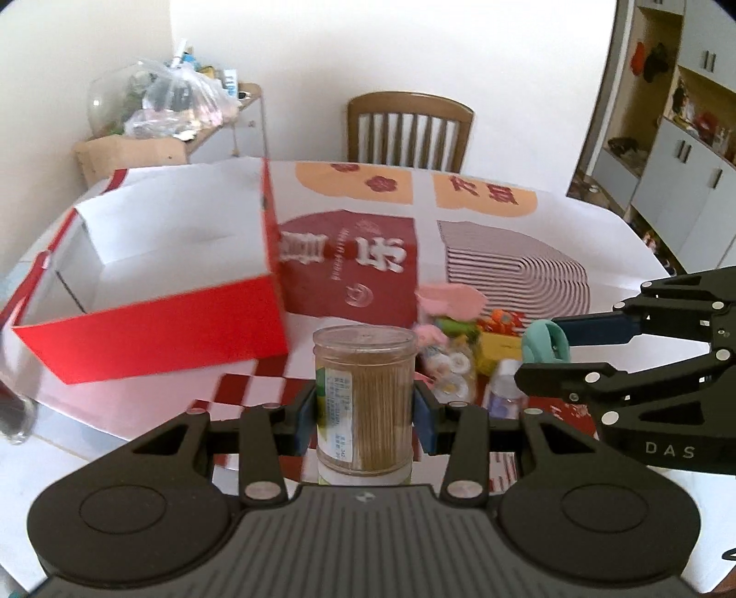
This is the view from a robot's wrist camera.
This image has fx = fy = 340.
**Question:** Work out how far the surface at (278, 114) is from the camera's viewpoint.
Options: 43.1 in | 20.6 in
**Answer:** 43.1 in

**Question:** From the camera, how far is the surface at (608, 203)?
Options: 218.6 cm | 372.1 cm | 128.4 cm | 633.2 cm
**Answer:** 218.6 cm

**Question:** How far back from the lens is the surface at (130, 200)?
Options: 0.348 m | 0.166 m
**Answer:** 0.348 m

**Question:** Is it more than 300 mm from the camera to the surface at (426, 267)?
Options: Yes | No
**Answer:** Yes

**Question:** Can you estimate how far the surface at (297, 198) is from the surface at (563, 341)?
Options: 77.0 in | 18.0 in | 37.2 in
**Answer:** 18.0 in

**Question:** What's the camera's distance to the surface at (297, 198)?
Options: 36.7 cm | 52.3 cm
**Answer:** 52.3 cm

